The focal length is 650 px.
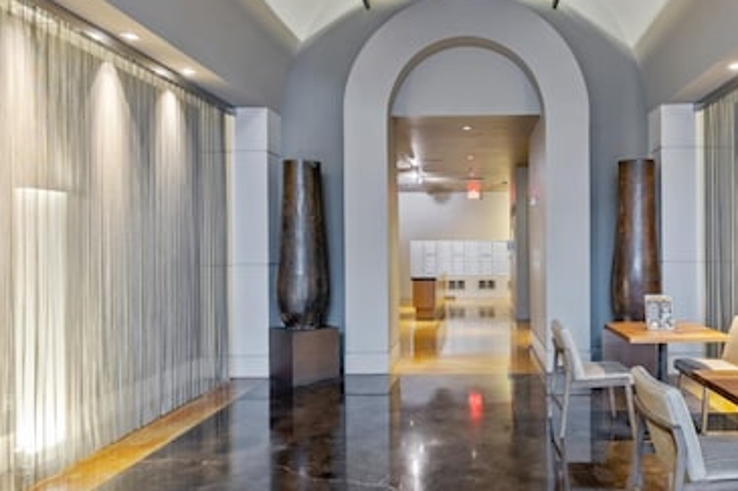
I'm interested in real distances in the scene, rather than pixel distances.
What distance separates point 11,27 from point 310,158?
3865mm

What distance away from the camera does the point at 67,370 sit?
15.6 feet

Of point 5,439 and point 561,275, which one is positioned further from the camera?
point 561,275

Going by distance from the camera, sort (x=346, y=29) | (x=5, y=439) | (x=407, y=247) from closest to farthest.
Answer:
1. (x=5, y=439)
2. (x=346, y=29)
3. (x=407, y=247)

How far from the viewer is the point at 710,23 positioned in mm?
5010

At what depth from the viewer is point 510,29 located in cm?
694

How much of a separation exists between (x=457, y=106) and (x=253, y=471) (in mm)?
4702

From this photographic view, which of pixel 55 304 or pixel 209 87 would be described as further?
pixel 209 87

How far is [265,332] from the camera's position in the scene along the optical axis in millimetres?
7373

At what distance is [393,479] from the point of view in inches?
160

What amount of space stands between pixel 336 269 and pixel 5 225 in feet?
13.3

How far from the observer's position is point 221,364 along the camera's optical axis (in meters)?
7.17

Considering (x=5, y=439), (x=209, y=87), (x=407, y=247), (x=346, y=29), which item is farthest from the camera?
(x=407, y=247)

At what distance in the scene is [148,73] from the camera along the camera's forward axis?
581 centimetres

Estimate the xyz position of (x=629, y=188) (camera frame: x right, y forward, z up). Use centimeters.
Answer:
(272, 649, 59)

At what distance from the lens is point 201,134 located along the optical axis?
22.0 ft

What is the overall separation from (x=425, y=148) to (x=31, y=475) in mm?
7073

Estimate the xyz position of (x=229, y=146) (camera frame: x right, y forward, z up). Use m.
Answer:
(-1.46, 7.44, 1.08)

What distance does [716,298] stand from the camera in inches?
240

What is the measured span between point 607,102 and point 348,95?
2938 mm

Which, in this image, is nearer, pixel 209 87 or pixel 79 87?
pixel 79 87

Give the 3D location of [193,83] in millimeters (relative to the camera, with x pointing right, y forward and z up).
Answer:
(-1577, 6393, 1497)

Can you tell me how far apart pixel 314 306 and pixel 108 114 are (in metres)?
2.81
